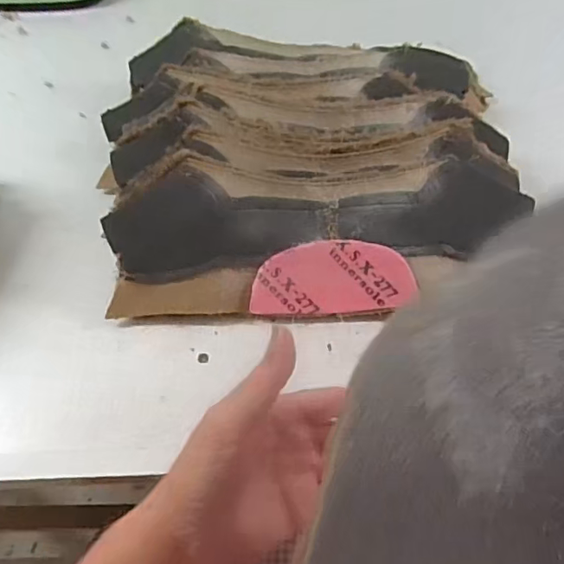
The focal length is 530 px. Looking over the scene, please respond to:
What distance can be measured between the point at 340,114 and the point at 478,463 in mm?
372

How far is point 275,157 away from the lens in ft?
1.451

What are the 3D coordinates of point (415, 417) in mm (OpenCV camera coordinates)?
(50, 50, 196)

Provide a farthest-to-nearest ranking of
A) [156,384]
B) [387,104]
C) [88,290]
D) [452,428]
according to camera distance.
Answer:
[387,104], [88,290], [156,384], [452,428]

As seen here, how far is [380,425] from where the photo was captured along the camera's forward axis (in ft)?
0.645

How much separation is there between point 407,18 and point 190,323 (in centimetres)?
71.5

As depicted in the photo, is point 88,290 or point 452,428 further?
point 88,290

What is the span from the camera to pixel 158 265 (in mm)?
422

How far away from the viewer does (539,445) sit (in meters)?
0.187

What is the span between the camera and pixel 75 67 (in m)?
0.657

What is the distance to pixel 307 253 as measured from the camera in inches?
16.97

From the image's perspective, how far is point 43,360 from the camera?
0.411 metres

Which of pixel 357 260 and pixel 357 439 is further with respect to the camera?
pixel 357 260

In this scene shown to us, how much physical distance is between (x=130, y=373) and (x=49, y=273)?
123mm

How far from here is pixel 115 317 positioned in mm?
426

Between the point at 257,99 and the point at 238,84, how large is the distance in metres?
0.044

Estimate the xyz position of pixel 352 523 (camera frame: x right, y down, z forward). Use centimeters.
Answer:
(2.5, 8.7, 19.0)

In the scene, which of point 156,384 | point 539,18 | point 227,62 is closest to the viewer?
point 156,384

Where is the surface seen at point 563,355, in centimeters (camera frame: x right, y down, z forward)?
(10.6, 2.8, 19.9)

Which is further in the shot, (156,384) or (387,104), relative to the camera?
(387,104)

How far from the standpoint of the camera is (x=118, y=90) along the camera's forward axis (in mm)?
627

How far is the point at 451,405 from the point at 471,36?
0.805 meters
